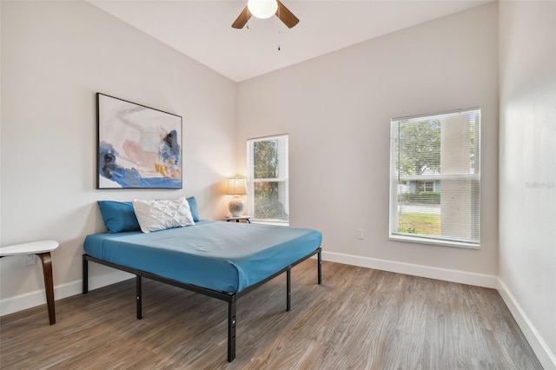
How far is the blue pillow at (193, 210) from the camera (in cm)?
361.1
